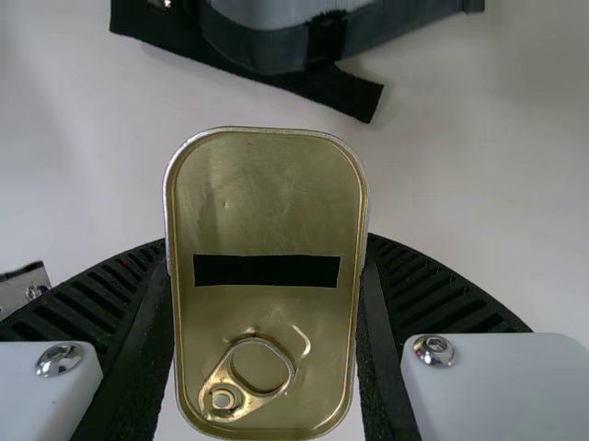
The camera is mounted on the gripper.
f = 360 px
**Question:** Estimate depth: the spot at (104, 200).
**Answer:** 251 millimeters

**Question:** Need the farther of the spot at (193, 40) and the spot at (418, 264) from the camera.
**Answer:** the spot at (193, 40)

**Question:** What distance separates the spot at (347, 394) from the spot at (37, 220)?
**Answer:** 252 millimeters

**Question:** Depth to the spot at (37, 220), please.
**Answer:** 254 millimeters

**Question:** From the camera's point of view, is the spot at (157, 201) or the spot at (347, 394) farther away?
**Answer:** the spot at (157, 201)

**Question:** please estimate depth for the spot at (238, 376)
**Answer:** 105 millimeters

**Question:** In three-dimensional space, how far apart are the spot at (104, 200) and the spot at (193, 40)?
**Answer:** 124 millimeters

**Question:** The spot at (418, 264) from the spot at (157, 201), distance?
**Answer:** 199 millimeters

